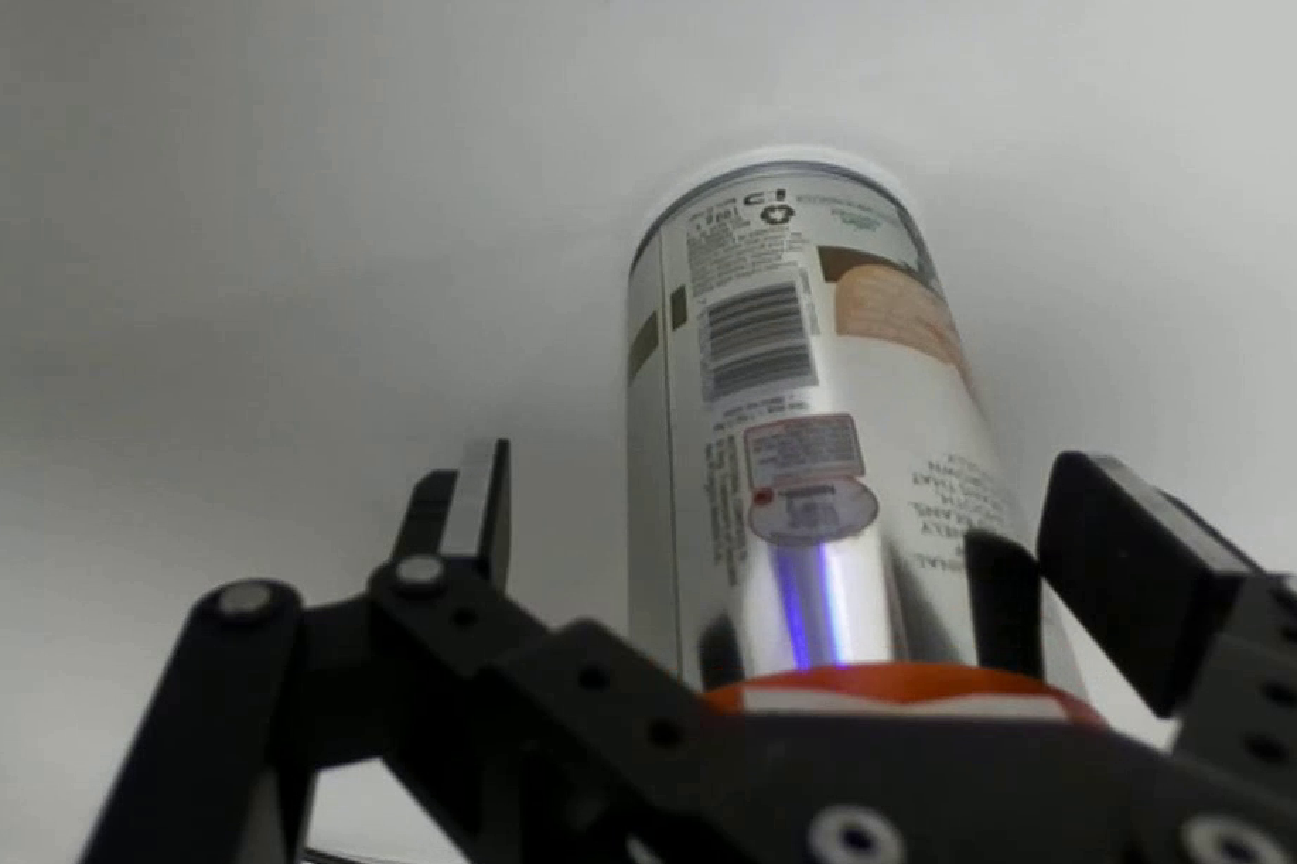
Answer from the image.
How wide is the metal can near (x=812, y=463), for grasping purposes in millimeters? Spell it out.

Sixty-three millimetres

